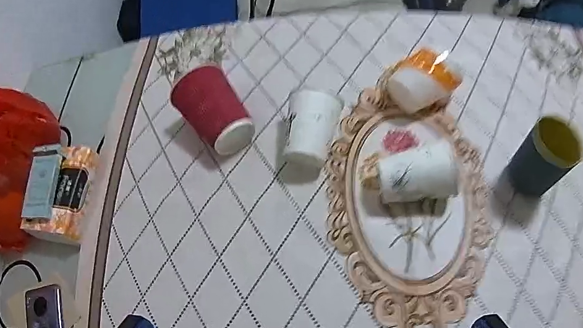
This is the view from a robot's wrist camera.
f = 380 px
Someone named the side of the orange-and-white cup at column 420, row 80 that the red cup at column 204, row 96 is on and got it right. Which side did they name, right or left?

left

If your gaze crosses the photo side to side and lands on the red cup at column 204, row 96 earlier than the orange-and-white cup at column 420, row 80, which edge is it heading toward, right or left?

right

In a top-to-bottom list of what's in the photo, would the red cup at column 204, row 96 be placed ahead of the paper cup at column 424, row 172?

yes

